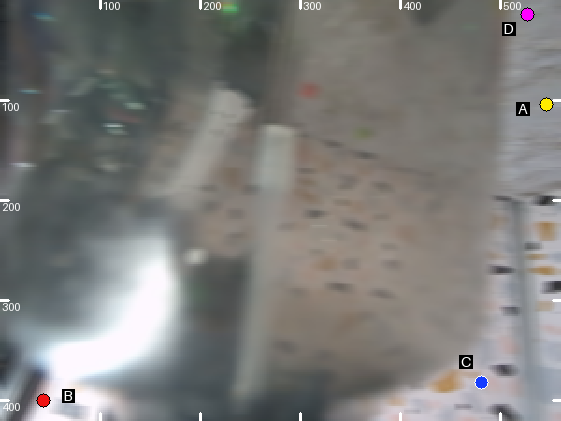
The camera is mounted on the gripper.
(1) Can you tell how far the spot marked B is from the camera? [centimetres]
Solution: around 62.0 centimetres
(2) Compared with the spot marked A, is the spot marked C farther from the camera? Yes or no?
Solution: yes
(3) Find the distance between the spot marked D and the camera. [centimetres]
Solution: around 39.5 centimetres
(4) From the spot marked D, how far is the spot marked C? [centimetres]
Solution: around 74.2 centimetres
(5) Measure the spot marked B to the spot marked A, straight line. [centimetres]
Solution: around 107.4 centimetres
